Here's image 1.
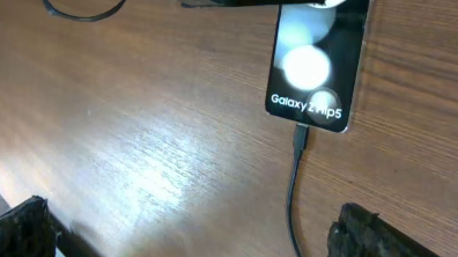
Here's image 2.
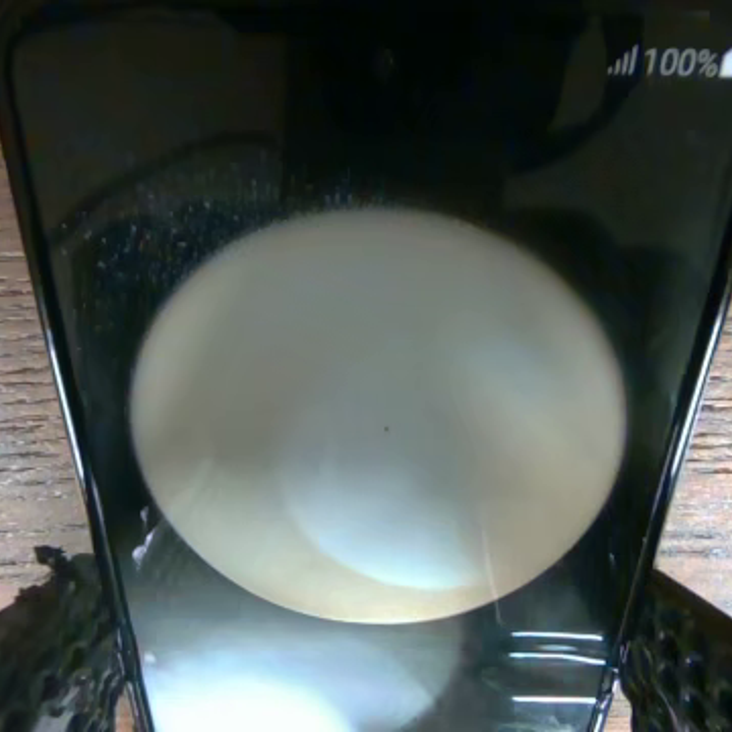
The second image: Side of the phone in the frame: left.
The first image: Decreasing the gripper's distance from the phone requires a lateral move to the right.
